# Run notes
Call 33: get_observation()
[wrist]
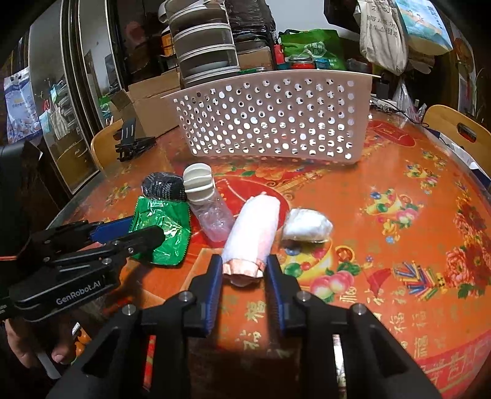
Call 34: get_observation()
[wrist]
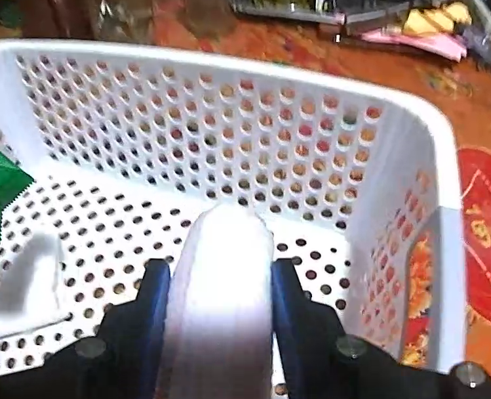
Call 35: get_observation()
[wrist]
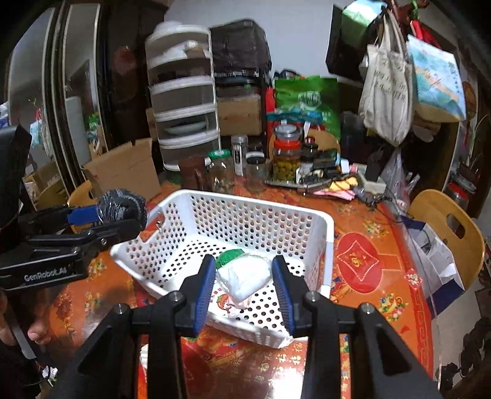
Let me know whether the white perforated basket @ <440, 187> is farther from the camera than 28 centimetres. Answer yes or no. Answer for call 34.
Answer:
no
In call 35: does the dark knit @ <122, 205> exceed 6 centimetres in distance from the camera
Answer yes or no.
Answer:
yes
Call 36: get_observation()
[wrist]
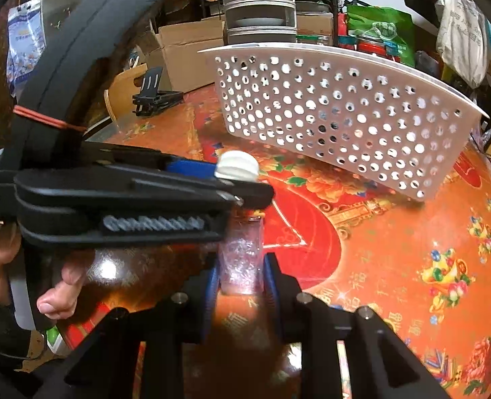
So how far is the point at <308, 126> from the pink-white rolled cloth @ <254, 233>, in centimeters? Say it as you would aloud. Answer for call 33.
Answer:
fifteen centimetres
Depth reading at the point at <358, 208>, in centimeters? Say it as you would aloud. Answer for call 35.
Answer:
fifty centimetres
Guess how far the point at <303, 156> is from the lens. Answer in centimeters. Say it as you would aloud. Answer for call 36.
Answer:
twenty-four centimetres
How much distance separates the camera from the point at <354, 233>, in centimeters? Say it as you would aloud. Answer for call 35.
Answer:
forty-one centimetres
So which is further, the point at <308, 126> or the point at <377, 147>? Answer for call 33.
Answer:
the point at <377, 147>
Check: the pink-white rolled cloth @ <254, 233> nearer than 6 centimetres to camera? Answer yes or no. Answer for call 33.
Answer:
no
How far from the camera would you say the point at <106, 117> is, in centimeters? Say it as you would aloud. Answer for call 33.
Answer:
one hundred forty-four centimetres
